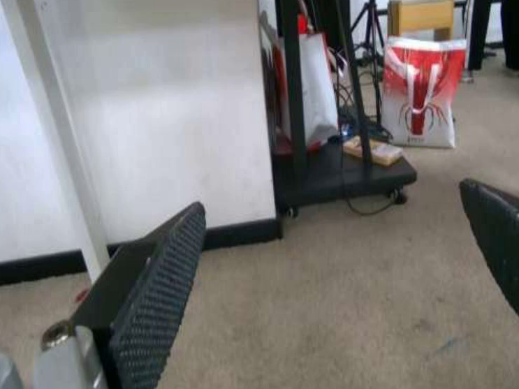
> Would the red-and-white lobster-print bag make it through a 0.2 metres-wide passage?
no
> What's the distance from my viewpoint to the red-and-white lobster-print bag? Give it in m. Roughly is fine.
about 1.3 metres
